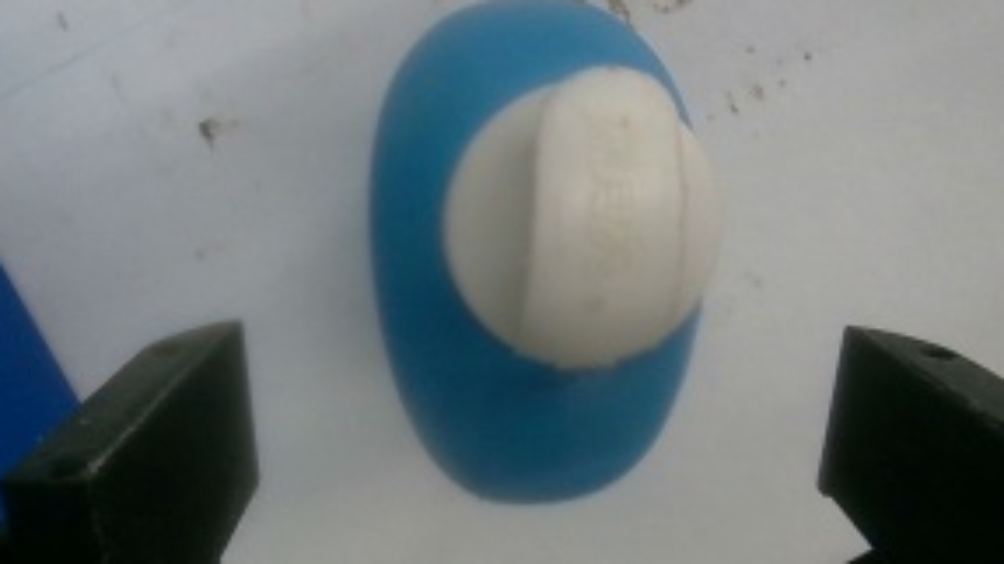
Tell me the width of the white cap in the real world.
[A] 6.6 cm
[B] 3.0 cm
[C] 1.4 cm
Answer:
[B] 3.0 cm
